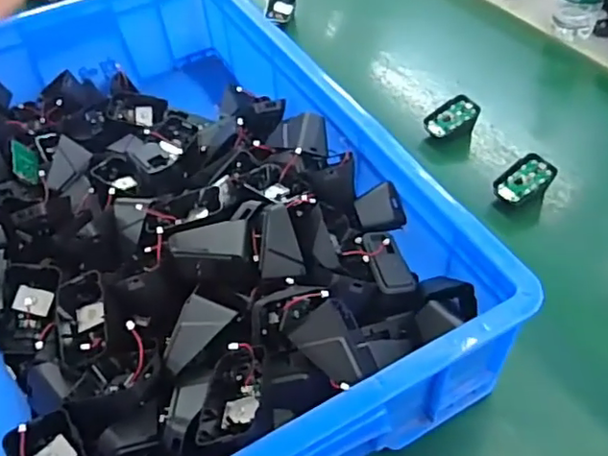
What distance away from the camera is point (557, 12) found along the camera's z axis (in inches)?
35.76

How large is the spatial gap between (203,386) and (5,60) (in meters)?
0.545

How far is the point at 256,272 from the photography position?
0.490 metres

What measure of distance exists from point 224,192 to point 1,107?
1.163ft

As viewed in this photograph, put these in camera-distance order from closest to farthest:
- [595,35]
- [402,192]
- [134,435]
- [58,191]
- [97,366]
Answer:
[134,435], [97,366], [402,192], [58,191], [595,35]

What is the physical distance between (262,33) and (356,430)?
18.46 inches

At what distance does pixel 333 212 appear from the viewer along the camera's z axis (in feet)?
1.727

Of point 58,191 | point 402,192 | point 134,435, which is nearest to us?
point 134,435

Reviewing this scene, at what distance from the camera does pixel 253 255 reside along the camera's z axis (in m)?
0.494

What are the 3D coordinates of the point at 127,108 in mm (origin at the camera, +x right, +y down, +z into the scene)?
(-223, -152, 748)

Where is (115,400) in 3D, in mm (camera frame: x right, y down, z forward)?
(-133, 122, 428)

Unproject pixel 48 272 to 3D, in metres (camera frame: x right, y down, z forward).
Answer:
(-0.209, 0.036, 0.493)

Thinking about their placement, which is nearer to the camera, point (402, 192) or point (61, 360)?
point (61, 360)

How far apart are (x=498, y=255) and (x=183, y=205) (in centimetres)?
28.3

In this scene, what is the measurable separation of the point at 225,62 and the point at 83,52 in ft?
0.624

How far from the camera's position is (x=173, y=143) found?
26.52 inches

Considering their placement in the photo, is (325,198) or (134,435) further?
(325,198)

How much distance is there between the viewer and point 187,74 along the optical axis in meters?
0.872

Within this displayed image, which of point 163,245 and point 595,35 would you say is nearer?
point 163,245

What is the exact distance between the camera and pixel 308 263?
49.3 centimetres

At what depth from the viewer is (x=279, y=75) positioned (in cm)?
68.1

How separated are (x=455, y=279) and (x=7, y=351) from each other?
1.206ft

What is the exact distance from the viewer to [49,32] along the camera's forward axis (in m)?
0.742
